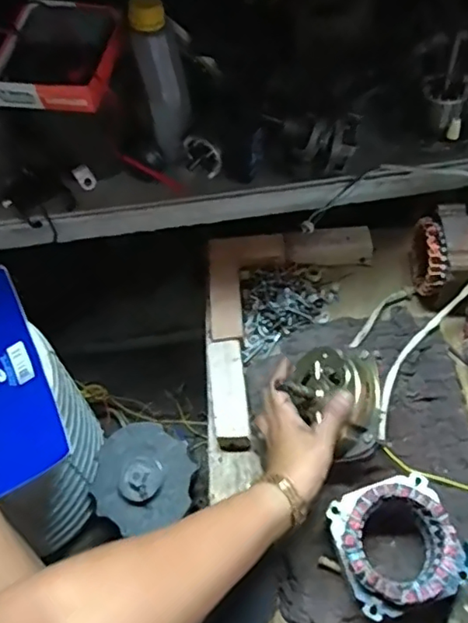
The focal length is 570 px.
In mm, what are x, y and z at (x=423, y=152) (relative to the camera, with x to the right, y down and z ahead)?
(251, -211, 738)

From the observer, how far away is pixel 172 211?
0.78m

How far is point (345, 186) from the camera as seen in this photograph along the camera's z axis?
30.10 inches

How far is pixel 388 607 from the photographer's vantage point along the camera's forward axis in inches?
20.21

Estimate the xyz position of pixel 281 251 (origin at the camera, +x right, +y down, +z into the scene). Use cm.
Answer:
(6.4, -8.3, 77.1)

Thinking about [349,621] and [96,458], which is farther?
[96,458]

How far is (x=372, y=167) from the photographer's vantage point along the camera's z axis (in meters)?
0.76

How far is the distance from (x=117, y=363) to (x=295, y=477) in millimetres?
642

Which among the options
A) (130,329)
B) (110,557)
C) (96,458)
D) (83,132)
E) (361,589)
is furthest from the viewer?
(130,329)

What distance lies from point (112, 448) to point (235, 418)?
12.35 inches

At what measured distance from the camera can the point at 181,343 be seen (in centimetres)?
107.7

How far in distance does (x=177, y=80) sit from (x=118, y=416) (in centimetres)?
59.8

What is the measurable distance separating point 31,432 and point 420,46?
677mm

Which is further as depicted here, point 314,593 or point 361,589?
point 314,593

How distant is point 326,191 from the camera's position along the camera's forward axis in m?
0.77

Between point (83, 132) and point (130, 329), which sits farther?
point (130, 329)

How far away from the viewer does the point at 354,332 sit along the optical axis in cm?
70.4

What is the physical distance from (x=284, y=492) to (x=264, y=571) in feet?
0.31

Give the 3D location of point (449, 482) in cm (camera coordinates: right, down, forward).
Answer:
(23.2, 18.3, 61.6)

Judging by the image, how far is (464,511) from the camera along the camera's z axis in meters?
0.60

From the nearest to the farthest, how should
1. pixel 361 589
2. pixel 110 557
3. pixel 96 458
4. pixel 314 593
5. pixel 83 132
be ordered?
1. pixel 110 557
2. pixel 361 589
3. pixel 314 593
4. pixel 83 132
5. pixel 96 458

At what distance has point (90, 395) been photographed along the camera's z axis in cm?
103.2

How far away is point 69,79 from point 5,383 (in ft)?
1.22
